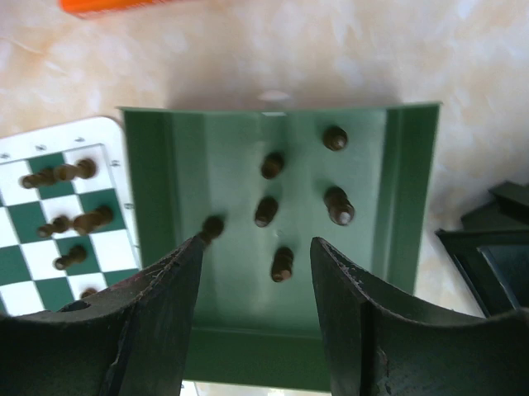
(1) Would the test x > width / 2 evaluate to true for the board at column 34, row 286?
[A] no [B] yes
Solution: A
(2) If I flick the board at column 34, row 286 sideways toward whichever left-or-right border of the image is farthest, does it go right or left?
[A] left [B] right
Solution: B
